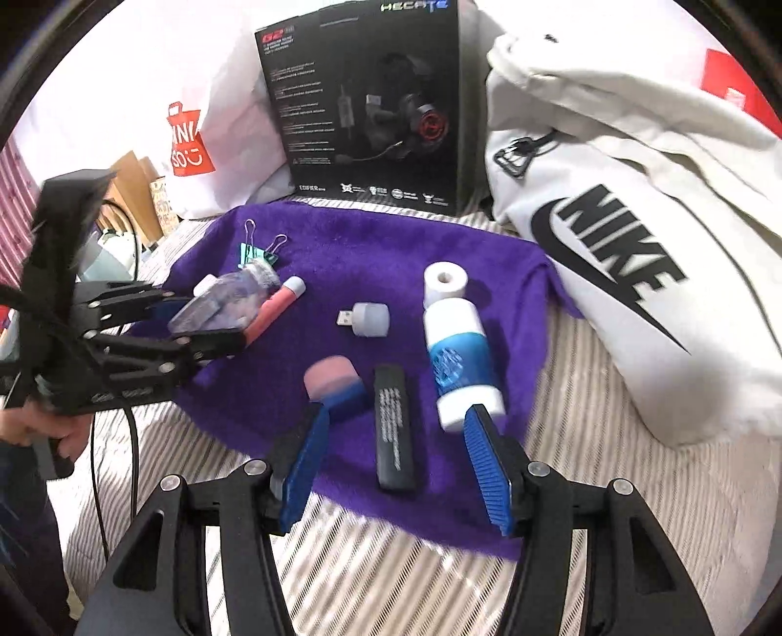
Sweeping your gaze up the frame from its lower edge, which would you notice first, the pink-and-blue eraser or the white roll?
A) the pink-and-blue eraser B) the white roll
A

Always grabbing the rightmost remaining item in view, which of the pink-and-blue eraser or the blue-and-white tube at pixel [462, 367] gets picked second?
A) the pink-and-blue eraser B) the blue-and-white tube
A

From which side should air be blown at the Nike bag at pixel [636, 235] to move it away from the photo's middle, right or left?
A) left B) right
A

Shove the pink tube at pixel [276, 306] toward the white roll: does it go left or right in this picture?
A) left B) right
B

